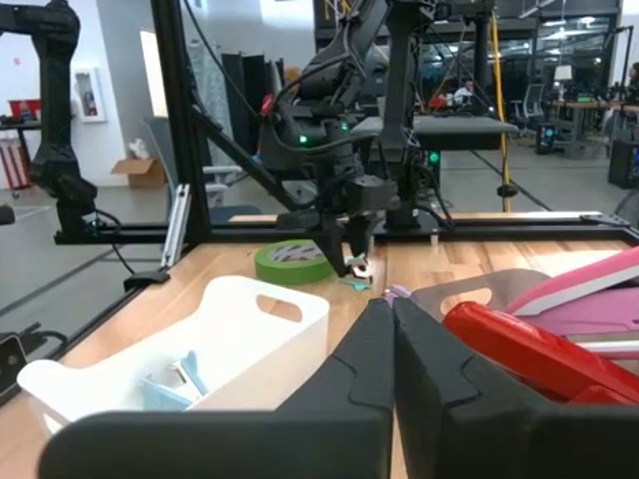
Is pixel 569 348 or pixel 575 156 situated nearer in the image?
pixel 569 348

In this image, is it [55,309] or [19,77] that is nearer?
[55,309]

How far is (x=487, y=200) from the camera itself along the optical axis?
301.6 cm

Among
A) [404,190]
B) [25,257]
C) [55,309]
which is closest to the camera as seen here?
[404,190]

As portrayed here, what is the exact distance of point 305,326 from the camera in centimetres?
33.4

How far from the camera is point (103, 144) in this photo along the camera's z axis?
447.8 cm

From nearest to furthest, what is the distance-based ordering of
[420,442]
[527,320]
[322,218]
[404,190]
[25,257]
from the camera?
[420,442], [527,320], [322,218], [404,190], [25,257]

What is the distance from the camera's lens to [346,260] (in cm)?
62.4

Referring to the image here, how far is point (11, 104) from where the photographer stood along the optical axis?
168.38 inches

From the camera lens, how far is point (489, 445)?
0.160 ft

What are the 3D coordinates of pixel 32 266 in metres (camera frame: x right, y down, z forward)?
(-1.790, 0.168, 2.891)

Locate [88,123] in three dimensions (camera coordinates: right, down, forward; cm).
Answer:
(-221.9, -111.5, 443.4)

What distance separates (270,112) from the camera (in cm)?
52.9

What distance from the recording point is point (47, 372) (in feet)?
1.03

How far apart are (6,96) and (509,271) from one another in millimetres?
5205

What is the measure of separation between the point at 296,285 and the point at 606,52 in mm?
5563

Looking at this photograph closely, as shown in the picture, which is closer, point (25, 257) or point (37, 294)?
point (37, 294)

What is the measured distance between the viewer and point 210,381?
1.293ft

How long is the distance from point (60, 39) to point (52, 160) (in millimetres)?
197

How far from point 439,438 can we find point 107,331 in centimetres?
53.6

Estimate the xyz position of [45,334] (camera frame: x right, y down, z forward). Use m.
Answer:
(-0.282, 0.099, 0.477)

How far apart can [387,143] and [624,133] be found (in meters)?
4.21

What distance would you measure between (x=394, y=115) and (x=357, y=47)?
5.62 inches
